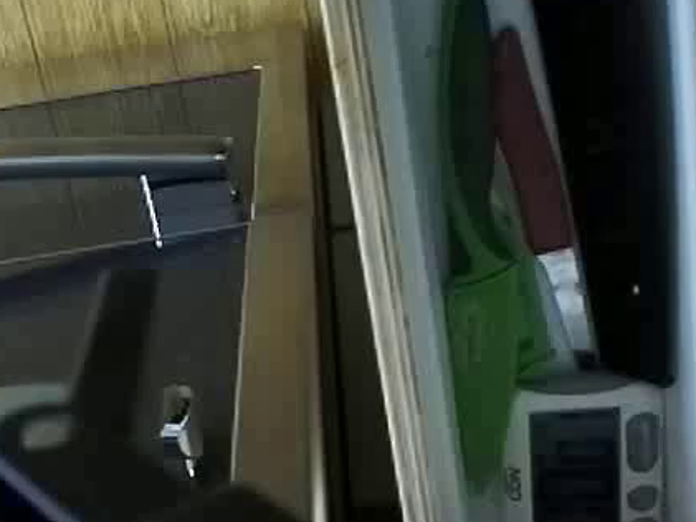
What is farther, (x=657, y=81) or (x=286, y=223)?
(x=286, y=223)

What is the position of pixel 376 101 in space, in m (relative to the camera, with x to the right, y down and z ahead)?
(0.008, -0.048, 0.366)

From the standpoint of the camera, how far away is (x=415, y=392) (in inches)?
15.36

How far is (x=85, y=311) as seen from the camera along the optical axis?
2.104 feet

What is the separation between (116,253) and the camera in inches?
27.95

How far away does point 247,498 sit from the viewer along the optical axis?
0.10 m

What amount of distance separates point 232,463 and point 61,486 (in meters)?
0.39

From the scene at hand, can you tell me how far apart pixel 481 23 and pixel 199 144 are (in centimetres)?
37.6

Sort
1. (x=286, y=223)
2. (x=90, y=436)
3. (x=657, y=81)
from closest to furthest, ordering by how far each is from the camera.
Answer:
(x=90, y=436)
(x=657, y=81)
(x=286, y=223)

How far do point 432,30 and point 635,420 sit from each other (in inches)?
6.32

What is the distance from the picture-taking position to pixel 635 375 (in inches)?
18.06

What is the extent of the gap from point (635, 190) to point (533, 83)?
2.03 inches

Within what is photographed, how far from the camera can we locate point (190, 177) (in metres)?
0.74

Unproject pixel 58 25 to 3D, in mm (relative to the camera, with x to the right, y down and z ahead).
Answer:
(-259, -211, 1057)

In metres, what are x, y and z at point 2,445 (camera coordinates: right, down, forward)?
(-0.032, 0.017, 0.112)

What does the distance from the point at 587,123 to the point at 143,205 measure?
0.39 meters

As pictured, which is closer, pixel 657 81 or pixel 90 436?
pixel 90 436

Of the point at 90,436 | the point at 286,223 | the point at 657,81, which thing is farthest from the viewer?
the point at 286,223

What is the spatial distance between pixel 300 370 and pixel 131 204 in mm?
268

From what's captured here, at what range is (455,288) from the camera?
45.1cm

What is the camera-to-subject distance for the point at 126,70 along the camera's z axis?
1.03 meters

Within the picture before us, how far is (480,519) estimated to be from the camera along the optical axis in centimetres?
46.7
